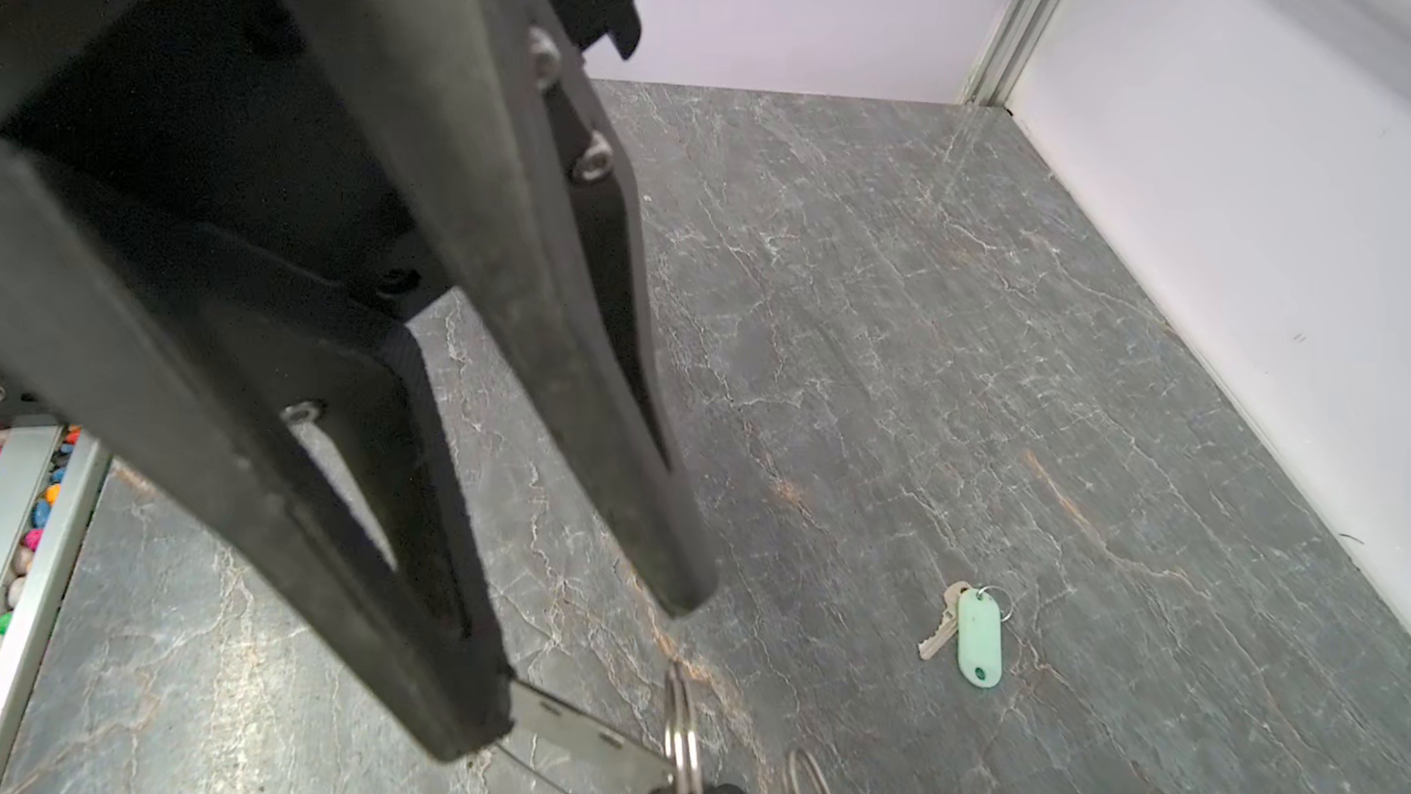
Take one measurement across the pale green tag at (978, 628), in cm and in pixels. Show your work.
Actual size ≈ 4.7 cm
Opposite edges: (978, 591), (980, 686)
Size in pixels = √((980 − 978)² + (686 − 591)²) = 95 px
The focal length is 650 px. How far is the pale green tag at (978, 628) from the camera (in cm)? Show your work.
Depth = focal length × actual size / size in pixels = 650 × 4.7 / 95 = 32.2 cm
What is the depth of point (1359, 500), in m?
0.421
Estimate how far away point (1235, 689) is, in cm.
34.4
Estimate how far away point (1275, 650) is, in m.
0.362
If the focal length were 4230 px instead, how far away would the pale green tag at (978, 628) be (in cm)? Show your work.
Depth = focal length × actual size / size in pixels = 4230 × 4.7 / 95 = 209.3 cm
